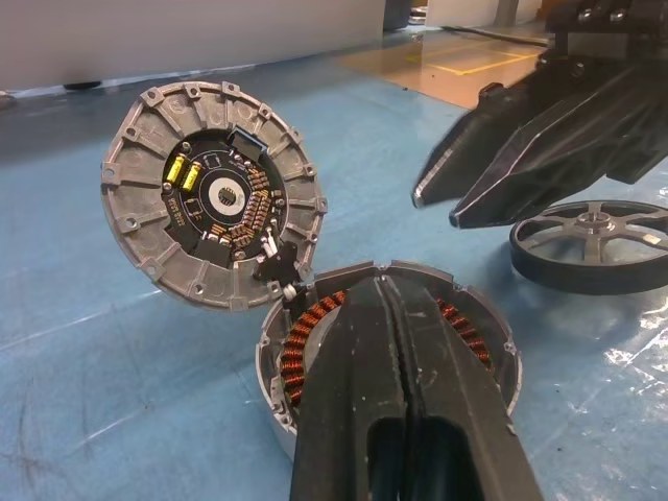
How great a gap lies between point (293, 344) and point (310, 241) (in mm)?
47

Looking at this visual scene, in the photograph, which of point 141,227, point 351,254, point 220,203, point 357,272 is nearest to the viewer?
point 141,227

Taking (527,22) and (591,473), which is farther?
(527,22)

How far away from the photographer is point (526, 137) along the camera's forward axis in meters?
0.119

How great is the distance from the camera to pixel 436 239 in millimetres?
257

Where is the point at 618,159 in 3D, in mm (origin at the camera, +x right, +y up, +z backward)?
(93, 31, -132)

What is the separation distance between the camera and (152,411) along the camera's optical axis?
0.165m

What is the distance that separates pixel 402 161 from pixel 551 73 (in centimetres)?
20.8

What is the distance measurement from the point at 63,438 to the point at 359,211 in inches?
7.98

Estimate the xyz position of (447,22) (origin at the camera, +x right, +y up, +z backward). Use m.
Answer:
(0.237, 0.484, -0.851)

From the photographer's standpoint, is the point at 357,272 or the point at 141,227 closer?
the point at 141,227

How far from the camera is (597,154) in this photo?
0.396 ft

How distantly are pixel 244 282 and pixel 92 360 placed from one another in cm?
9.0

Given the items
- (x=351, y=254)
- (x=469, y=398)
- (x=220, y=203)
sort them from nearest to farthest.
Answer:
1. (x=469, y=398)
2. (x=220, y=203)
3. (x=351, y=254)

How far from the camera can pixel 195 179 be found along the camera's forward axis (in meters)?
0.156

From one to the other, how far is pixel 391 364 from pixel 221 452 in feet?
0.376

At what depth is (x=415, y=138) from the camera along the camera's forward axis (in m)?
0.388

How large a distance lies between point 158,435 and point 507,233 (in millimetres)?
224

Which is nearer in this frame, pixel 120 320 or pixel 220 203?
pixel 220 203

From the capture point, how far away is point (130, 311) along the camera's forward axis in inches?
8.32

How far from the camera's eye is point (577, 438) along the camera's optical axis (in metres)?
0.155

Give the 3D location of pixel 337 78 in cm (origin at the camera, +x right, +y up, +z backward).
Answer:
(0.4, 23.8, -55.9)

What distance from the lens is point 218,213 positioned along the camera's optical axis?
16.0 centimetres
